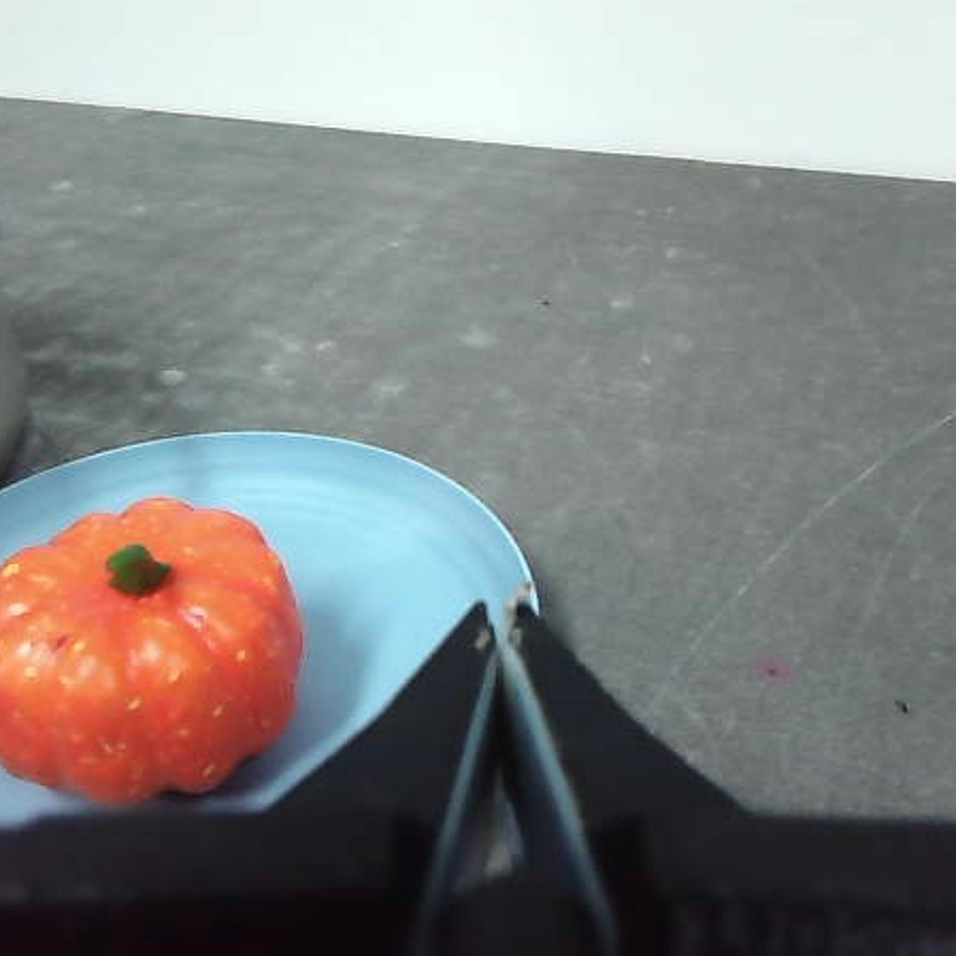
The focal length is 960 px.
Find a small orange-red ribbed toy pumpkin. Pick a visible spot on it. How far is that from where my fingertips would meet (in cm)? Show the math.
Where the fingertips would meet: pixel (499, 627), depth ≈ 13.4 cm
Small orange-red ribbed toy pumpkin: pixel (139, 648), depth ≈ 22.3 cm
Forward = object depth - fingertip depth = 22.3 - 13.4 = 8.9 cm
Right of the fingertips ≈ -8.4 cm
Down from the fingertips ≈ 2.2 cm
Straight-line distance = √(forward² + right² + down²) = √(8.9² + (-8.4)² + 2.2²) = 12.4 cm
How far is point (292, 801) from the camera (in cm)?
8.0
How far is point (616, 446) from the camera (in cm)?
39.7
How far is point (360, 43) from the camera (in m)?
0.761
